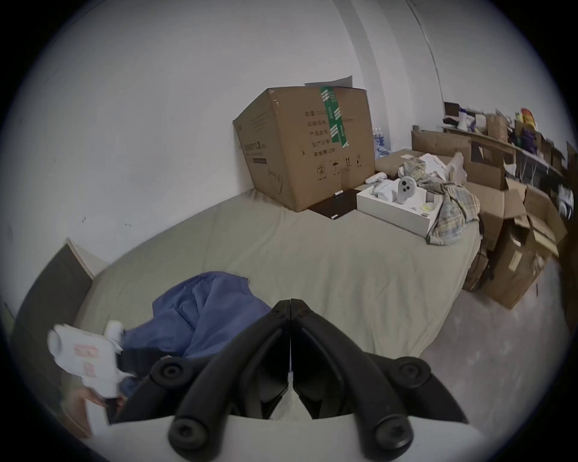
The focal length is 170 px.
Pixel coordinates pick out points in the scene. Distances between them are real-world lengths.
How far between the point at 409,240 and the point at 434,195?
21.7 cm

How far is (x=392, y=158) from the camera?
91.6 centimetres

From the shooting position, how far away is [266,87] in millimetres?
922

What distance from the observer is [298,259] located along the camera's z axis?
45.9 centimetres

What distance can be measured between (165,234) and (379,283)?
110.4cm

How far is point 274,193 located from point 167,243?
62.6 cm

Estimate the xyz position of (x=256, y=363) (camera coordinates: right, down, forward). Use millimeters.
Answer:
(-13, 52, 54)

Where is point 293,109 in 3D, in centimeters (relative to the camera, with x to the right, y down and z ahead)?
(1.6, -43.9, 51.7)

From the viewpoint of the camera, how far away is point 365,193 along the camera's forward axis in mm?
572

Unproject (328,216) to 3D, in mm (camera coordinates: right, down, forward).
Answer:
(145, -56, 616)

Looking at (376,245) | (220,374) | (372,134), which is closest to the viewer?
(220,374)

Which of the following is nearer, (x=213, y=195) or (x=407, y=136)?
(x=213, y=195)

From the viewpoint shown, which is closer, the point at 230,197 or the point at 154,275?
the point at 154,275

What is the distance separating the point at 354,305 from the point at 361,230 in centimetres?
26.6

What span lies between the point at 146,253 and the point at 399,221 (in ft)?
3.863

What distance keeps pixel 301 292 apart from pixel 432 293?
29.3cm

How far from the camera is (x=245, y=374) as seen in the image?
0.154ft

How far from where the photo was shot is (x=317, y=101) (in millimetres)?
538

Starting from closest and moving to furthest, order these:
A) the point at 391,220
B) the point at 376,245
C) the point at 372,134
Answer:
the point at 376,245
the point at 391,220
the point at 372,134

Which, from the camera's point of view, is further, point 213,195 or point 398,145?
point 398,145

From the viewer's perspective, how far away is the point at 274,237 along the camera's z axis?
575 mm

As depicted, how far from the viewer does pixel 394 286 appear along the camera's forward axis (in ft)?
1.022

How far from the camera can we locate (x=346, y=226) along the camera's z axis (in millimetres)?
539
